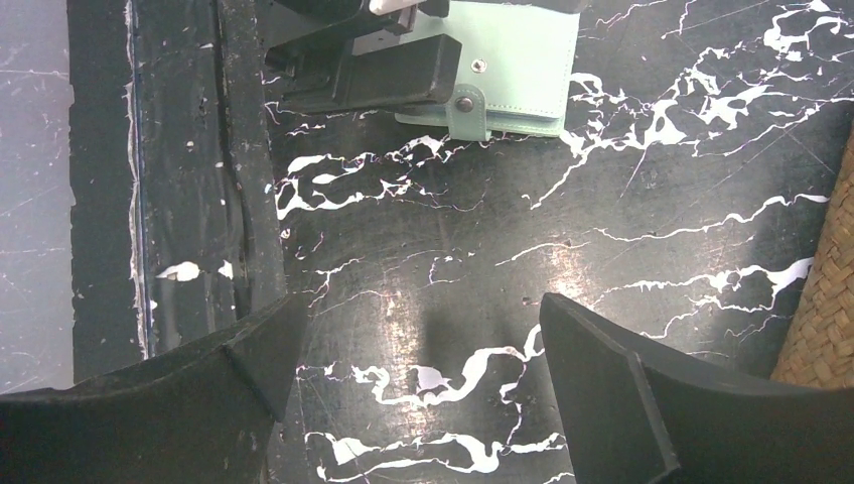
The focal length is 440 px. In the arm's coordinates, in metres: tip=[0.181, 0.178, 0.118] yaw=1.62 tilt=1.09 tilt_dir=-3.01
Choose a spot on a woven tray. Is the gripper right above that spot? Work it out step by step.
Woven tray: pixel (817, 355)
Where the gripper would land: (451, 318)
Gap right in the image ≈ 0.160 m
Gap up in the image ≈ -0.020 m
Image right, in the arm's axes = (cos(yaw), sin(yaw)) = (cos(1.62), sin(1.62)) = (-0.049, 0.999)
Image up, in the arm's axes = (-sin(yaw), cos(yaw)) = (-0.999, -0.049)
Move = gap right * image right + gap up * image up = 0.160 * (-0.049, 0.999) + (-0.020) * (-0.999, -0.049) = (0.012, 0.161) m
Goal = tip + move = (0.181, 0.178) + (0.012, 0.161) = (0.193, 0.339) m
Distance to move = sqrt(0.012^2 + 0.161^2) = 0.161 m
Lined up (within 0.02 m)? 0.161 >= 0.02, so no
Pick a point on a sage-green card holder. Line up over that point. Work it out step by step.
Sage-green card holder: pixel (517, 37)
Where the gripper would land: (451, 318)
Gap right in the image ≈ 0.044 m
Gap up in the image ≈ 0.160 m
Image right, in the arm's axes = (cos(yaw), sin(yaw)) = (cos(1.62), sin(1.62)) = (-0.049, 0.999)
Image up, in the arm's axes = (-sin(yaw), cos(yaw)) = (-0.999, -0.049)
Move = gap right * image right + gap up * image up = 0.044 * (-0.049, 0.999) + 0.160 * (-0.999, -0.049) = (-0.162, 0.036) m
Goal = tip + move = (0.181, 0.178) + (-0.162, 0.036) = (0.019, 0.214) m
Distance to move = sqrt((-0.162)^2 + 0.036^2) = 0.166 m
Lined up already (within 0.02 m)? 0.166 >= 0.02, so no
